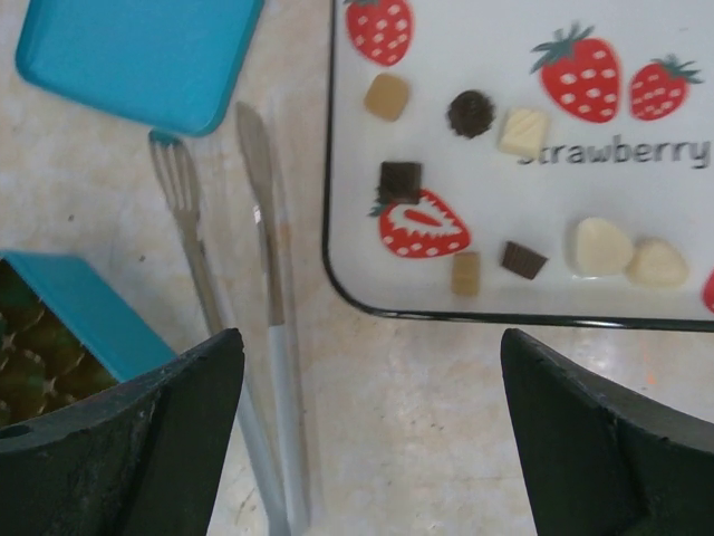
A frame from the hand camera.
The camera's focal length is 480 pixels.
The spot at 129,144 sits 37cm from the camera.
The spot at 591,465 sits 8cm from the camera.
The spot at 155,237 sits 36cm from the camera.
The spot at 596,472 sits 8cm from the camera.
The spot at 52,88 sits 39cm from the camera.
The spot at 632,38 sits 28cm from the camera.
